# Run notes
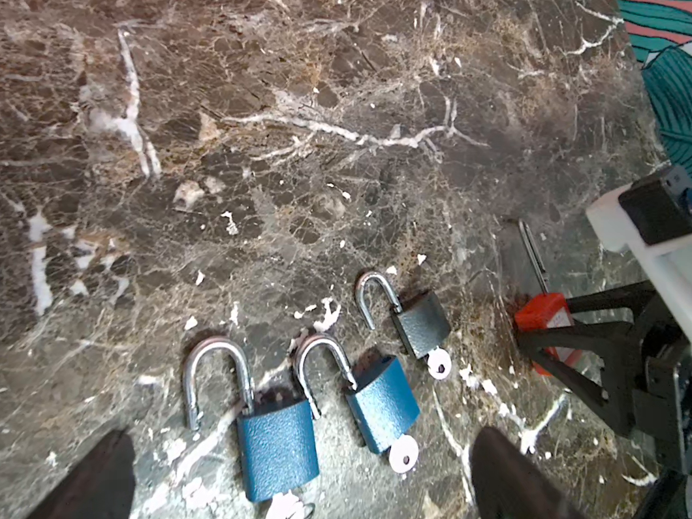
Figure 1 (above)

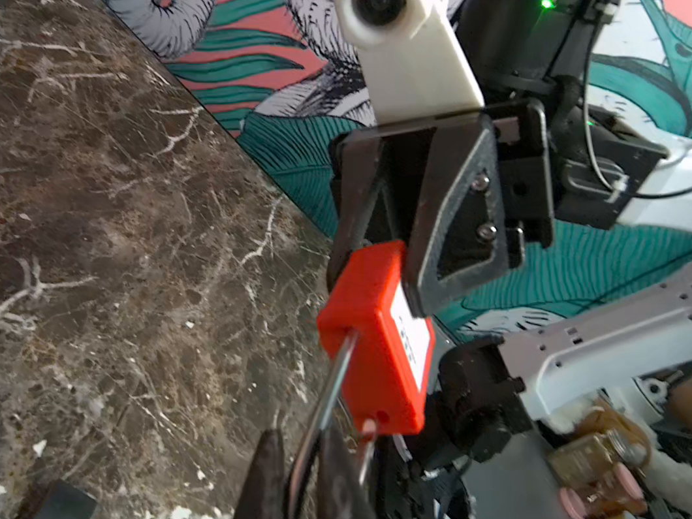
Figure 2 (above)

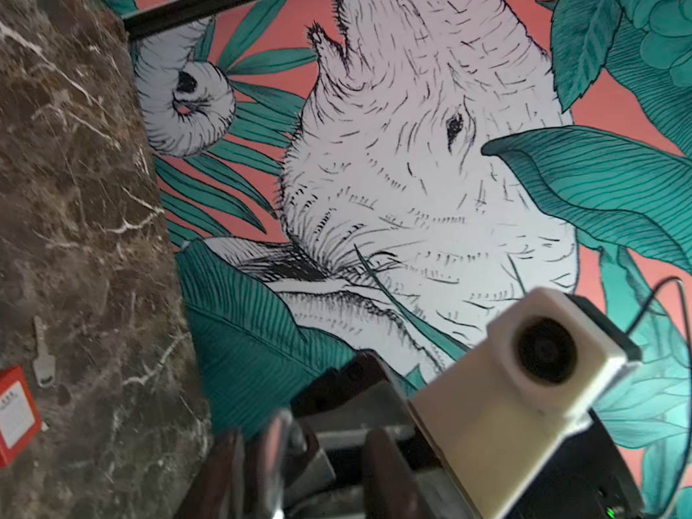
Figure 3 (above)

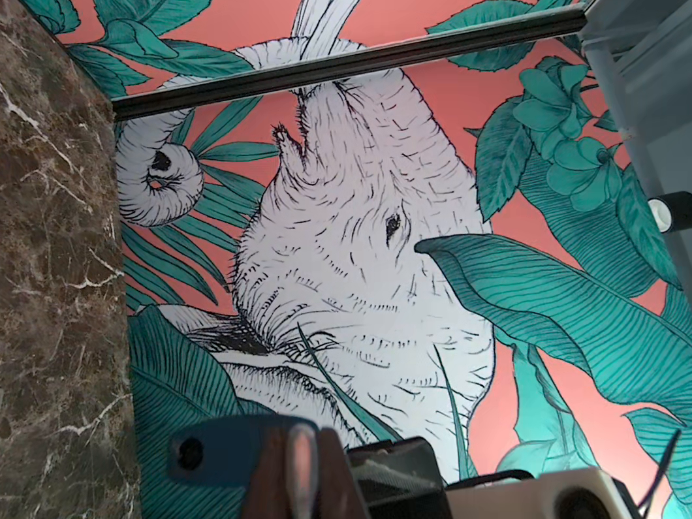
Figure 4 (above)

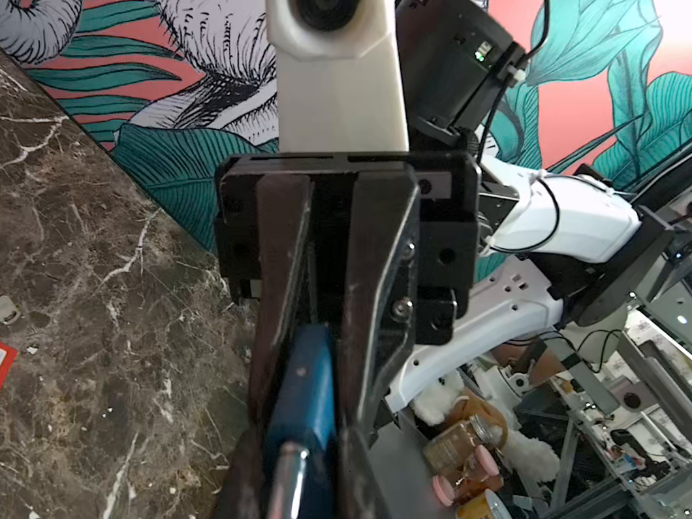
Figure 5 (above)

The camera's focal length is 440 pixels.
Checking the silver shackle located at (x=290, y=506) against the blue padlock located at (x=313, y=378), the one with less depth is the silver shackle.
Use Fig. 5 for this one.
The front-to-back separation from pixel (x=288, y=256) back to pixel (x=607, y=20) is 51.2 centimetres.
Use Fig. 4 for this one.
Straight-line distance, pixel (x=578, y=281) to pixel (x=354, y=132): 46.9 centimetres.
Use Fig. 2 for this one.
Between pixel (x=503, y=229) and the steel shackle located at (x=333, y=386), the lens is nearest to the steel shackle located at (x=333, y=386).
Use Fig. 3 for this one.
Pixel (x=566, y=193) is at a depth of 71.7 centimetres.
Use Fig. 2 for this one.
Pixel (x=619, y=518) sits 74.9 centimetres from the camera.
